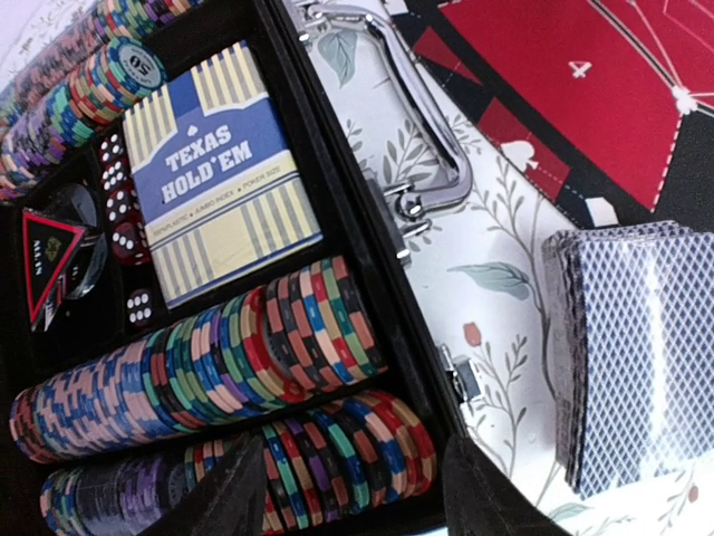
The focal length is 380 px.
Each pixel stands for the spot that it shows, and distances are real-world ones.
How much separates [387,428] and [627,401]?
7.7cm

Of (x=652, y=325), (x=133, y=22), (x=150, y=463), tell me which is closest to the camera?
(x=652, y=325)

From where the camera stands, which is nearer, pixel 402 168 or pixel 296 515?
pixel 296 515

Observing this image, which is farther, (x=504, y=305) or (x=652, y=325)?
(x=504, y=305)

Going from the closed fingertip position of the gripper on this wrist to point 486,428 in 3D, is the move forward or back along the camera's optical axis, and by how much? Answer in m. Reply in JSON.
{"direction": "forward", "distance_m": 0.037}

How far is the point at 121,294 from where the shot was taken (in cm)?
14.3

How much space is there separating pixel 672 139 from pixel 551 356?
0.117 m

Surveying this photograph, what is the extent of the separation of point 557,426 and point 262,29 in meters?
0.185

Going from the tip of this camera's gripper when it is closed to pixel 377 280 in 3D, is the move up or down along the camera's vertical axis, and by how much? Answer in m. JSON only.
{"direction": "up", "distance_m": 0.047}

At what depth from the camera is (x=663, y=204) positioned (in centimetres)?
12.5

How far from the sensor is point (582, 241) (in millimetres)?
104

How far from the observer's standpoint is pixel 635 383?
0.093 m

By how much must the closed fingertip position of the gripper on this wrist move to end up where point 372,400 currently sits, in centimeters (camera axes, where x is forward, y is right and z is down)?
(1.7, 0.5, -1.0)

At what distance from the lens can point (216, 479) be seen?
0.226ft

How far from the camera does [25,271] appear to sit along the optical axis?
15.0 centimetres

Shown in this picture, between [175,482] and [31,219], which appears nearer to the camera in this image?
[175,482]

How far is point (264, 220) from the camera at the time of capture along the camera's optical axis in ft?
0.416

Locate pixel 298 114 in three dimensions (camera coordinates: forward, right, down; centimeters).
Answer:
(11.7, -1.8, -4.9)

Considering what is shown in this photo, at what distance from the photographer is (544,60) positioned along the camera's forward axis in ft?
0.459

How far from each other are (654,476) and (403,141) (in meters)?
0.160

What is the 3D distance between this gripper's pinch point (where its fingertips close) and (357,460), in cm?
1.0

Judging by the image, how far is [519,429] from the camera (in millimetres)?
129

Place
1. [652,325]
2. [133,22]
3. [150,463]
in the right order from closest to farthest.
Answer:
1. [652,325]
2. [150,463]
3. [133,22]

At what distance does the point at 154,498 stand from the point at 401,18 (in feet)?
0.737

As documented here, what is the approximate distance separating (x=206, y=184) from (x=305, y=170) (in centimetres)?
3.7

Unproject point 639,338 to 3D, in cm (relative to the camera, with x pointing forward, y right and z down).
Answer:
(9.4, 8.9, 2.4)

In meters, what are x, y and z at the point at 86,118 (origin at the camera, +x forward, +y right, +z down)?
(0.141, -0.127, -0.069)
